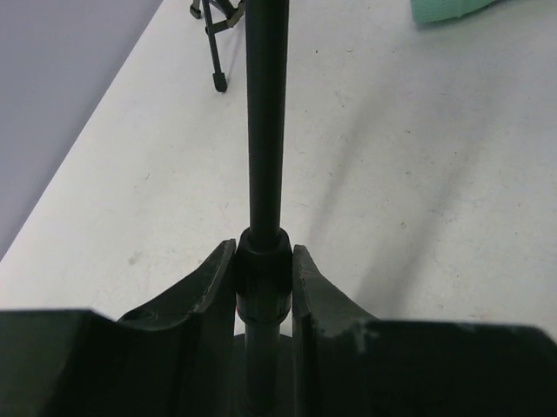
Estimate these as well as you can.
Between the surface at (519, 241) and the tripod stand @ (215, 52), the distance is 0.351 metres.
In the comparison between the surface at (460, 287) and the surface at (303, 109), the closer to the camera is the surface at (460, 287).
Seen from the camera, of the tripod stand @ (215, 52) and the surface at (349, 364) the further one is the tripod stand @ (215, 52).
Between the surface at (492, 56) and the surface at (49, 335), the one lying at greater depth is the surface at (492, 56).
From the camera's viewpoint, the closer of the surface at (519, 241) and the surface at (177, 254) is the surface at (519, 241).
